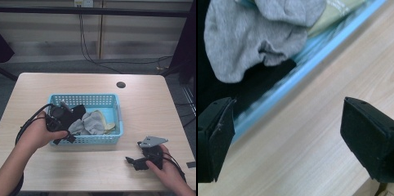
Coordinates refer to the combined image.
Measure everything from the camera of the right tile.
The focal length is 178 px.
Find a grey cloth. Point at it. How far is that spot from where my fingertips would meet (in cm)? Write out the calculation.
Where the fingertips would meet: at (285, 109), depth ~ 11.4 cm
Grey cloth: at (261, 40), depth ~ 18.4 cm
Ahead = object depth - fingertip depth = 18.4 - 11.4 = 7.0 cm
Right of the fingertips ~ -1.9 cm
Down from the fingertips ~ -6.7 cm
Total distance = sqrt(ahead**2 + right**2 + down**2) = sqrt(7.0**2 + (-1.9)**2 + (-6.7)**2) = 9.9 cm
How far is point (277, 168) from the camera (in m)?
0.21
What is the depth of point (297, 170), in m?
0.21
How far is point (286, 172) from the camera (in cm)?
20.9
